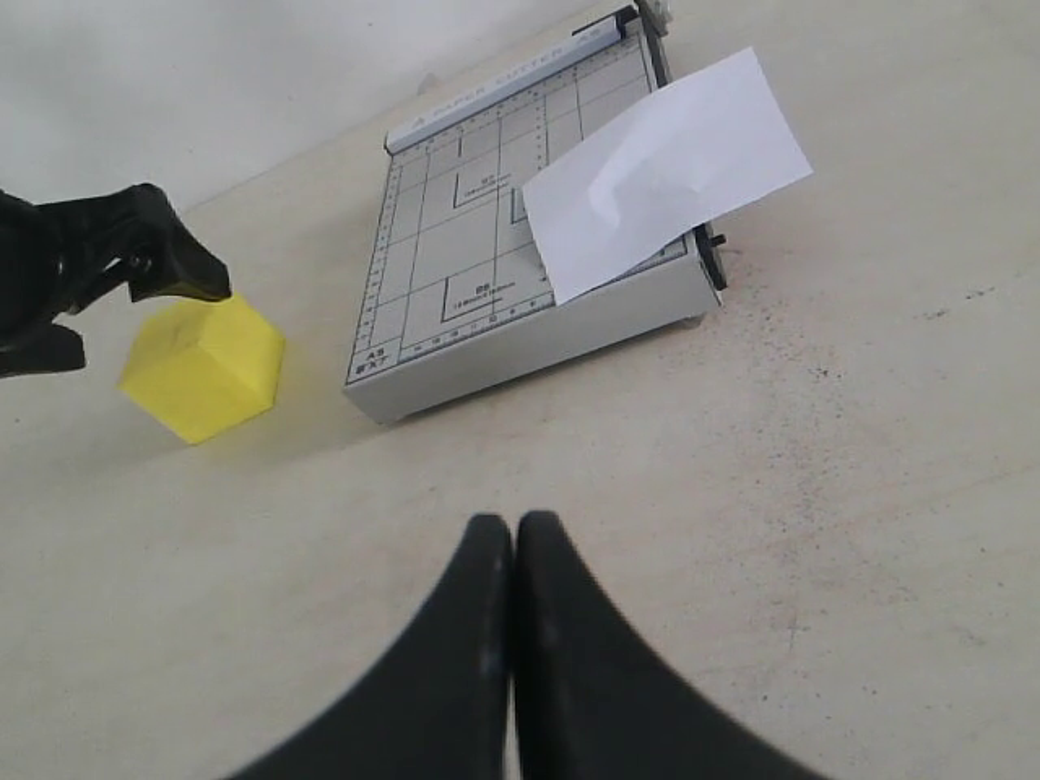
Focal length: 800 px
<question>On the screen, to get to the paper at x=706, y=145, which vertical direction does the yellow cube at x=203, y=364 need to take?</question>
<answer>up</answer>
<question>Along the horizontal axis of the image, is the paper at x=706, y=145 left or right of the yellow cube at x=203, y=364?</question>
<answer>right</answer>
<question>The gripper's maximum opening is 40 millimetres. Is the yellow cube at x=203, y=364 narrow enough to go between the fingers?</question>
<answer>no</answer>
